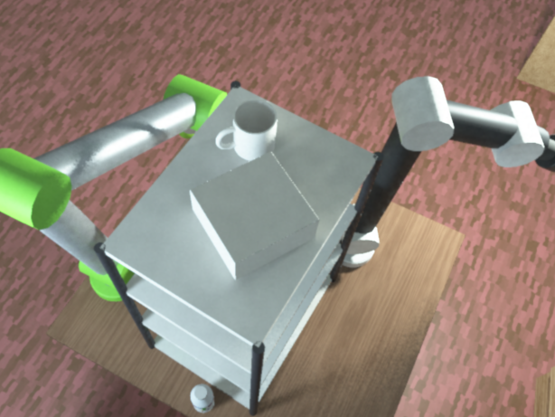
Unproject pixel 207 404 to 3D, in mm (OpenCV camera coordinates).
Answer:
(-168, 471, 1359)

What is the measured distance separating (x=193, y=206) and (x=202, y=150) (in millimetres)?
134

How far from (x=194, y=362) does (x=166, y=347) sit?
0.276ft

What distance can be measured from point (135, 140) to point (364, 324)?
2.649 ft

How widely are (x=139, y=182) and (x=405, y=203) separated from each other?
124.5 centimetres

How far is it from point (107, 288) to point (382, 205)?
767 mm

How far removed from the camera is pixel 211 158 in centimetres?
105.1

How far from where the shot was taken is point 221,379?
1455mm

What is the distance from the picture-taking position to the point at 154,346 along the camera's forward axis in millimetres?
1490

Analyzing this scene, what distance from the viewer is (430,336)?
237.4cm

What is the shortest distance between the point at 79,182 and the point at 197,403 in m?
0.622

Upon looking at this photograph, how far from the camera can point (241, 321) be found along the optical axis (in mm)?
907

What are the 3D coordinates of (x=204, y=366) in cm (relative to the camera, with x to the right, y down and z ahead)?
(-18.9, 41.0, 146.8)

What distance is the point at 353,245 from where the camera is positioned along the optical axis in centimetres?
152.9

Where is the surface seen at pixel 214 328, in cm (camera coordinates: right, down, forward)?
(-12.2, 23.4, 110.5)

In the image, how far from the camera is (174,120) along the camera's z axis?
1.245 meters

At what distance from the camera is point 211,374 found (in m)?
1.460

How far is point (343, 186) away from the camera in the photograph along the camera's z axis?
103.6 centimetres
